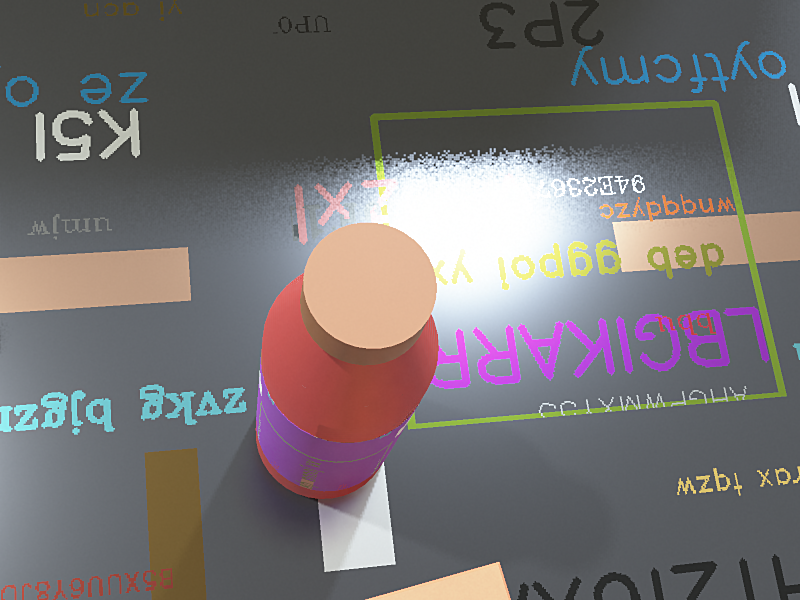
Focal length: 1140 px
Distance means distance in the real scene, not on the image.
The distance from pixel (x=385, y=215) to pixel (x=655, y=391) is 0.117m.
The 3D distance between the bottle at (x=346, y=360) and pixel (x=339, y=410) comes to 0.025m.
The camera is separated from pixel (x=385, y=215) by 0.421m.
The camera sees pixel (x=339, y=410) at a depth of 0.281m.
Relative to the camera, the bottle at (x=346, y=360) sits at a depth of 0.260m.
